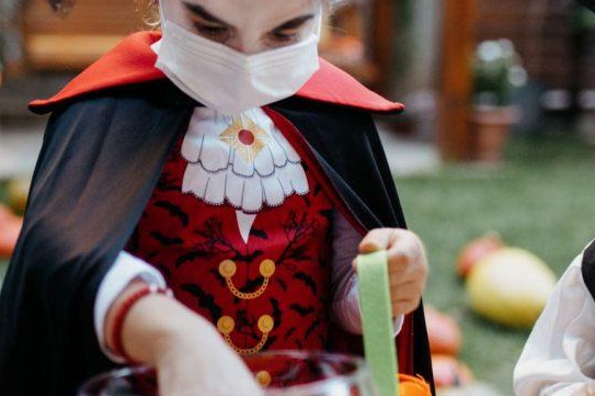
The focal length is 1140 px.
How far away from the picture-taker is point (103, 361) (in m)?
1.51

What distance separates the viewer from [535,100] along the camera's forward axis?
422 inches

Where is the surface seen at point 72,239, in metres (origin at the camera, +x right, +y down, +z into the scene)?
(-0.29, 0.05, 1.46)

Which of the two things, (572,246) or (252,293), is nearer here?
(252,293)

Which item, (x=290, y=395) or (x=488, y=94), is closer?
(x=290, y=395)

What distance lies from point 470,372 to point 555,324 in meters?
2.79

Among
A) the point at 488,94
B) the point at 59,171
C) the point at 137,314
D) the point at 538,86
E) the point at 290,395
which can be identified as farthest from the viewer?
the point at 538,86

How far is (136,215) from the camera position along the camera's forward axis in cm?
150

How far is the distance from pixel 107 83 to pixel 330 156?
36cm

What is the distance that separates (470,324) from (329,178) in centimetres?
354

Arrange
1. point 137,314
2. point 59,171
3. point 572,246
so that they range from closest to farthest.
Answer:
1. point 137,314
2. point 59,171
3. point 572,246

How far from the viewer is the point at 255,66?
1554 mm

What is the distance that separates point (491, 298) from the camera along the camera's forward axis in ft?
16.7

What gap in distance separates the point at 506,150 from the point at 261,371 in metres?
8.37

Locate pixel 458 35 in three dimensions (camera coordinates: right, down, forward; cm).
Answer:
(120, -122, 857)

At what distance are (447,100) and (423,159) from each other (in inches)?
21.4

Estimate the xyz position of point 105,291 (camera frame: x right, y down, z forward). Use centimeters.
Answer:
(-23, 11, 138)

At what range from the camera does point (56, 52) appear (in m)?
8.83

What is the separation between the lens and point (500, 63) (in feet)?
29.6

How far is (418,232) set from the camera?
6.54 meters

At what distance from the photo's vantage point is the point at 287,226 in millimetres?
1717

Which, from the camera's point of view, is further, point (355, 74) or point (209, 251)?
point (355, 74)

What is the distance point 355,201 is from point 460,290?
3.95 m
